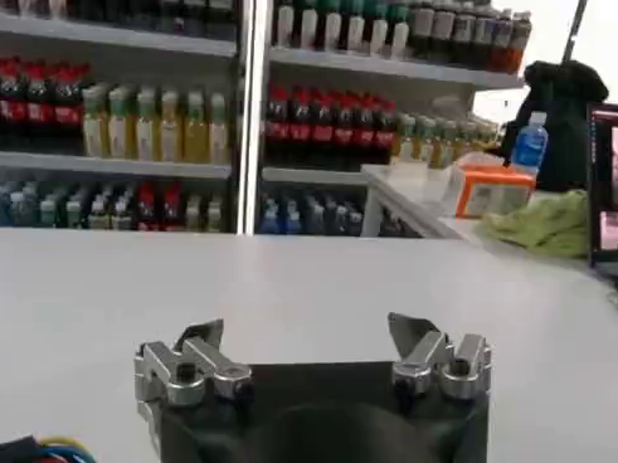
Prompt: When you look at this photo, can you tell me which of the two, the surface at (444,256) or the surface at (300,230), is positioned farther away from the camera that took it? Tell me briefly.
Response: The surface at (300,230), I'd say.

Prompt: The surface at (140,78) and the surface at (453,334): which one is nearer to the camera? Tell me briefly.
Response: Looks like the surface at (453,334).

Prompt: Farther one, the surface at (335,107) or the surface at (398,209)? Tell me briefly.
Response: The surface at (335,107), by depth.

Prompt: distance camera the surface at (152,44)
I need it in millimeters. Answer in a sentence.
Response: Its depth is about 1159 millimeters.

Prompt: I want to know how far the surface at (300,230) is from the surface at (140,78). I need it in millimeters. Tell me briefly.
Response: Straight line: 791 millimeters.

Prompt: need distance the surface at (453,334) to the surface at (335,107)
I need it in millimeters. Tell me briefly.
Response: About 1051 millimeters, straight-line.

